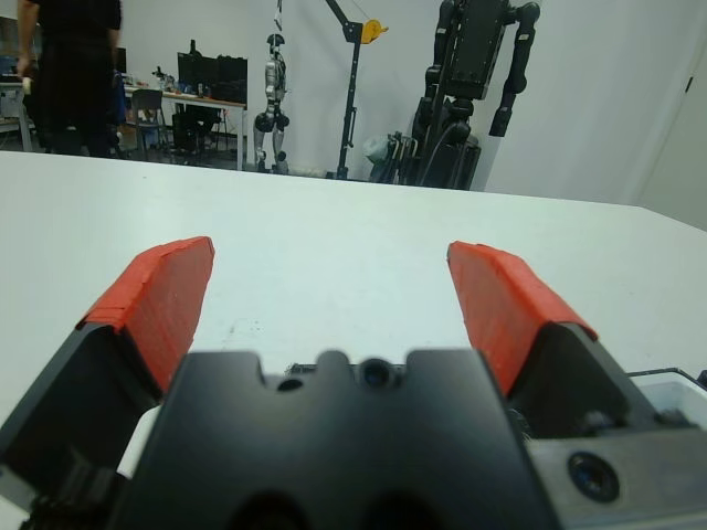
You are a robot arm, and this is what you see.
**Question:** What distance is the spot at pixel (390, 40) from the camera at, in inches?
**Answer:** Maybe 104.9 inches.

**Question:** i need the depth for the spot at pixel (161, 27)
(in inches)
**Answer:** It's about 117.6 inches away.

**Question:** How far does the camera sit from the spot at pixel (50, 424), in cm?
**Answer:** The depth is 5.9 centimetres.

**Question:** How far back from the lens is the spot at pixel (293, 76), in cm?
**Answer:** The depth is 283.6 centimetres.

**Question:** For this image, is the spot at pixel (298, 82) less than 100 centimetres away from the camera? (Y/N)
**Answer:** N

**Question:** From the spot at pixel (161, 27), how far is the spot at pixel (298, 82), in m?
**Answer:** The distance is about 1.412 metres.

